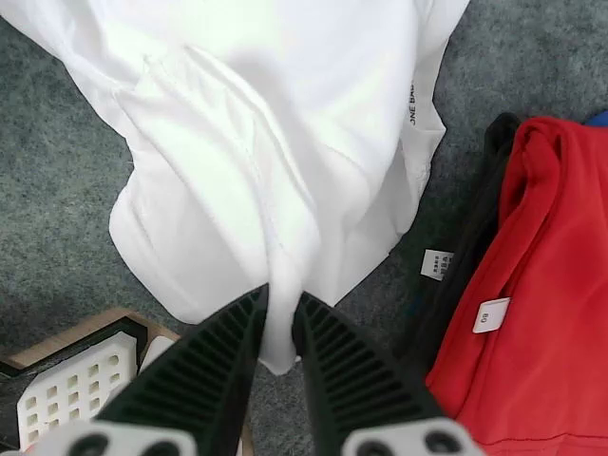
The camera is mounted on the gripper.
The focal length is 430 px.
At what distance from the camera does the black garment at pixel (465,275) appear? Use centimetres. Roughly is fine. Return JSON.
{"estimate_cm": 20}
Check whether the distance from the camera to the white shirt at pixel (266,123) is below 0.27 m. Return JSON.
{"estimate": true}
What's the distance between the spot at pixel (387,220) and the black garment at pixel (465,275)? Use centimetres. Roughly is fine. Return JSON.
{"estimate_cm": 5}
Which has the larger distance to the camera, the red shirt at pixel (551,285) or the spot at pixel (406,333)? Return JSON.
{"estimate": "spot at pixel (406,333)"}
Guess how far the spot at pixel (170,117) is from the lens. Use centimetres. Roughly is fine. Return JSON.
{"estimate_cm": 16}
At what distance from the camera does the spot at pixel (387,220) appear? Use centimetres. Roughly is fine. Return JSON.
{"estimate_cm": 22}
